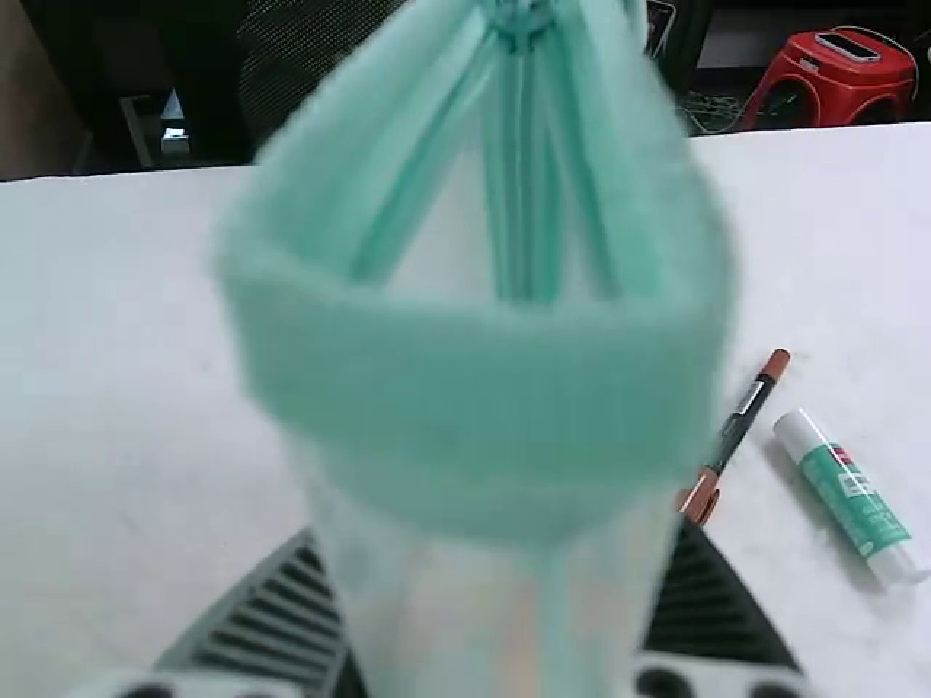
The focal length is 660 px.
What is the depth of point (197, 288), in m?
0.362
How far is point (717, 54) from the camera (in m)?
1.448
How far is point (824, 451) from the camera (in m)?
0.279
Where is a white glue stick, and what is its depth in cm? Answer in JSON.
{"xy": [847, 496], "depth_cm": 26.4}
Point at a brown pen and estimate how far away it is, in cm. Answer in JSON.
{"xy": [735, 428], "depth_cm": 29.7}
